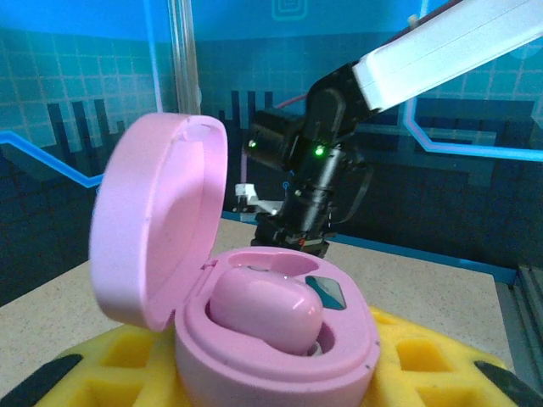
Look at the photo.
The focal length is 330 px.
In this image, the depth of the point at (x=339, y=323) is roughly 61 millimetres.
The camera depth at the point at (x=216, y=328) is 56 millimetres.
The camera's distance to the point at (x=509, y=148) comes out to 552 millimetres.
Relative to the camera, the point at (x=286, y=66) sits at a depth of 679 millimetres.
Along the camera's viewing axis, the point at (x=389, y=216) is 683 millimetres out.
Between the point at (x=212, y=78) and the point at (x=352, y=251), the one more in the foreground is the point at (x=352, y=251).
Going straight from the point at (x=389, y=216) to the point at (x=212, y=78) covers 504 millimetres.
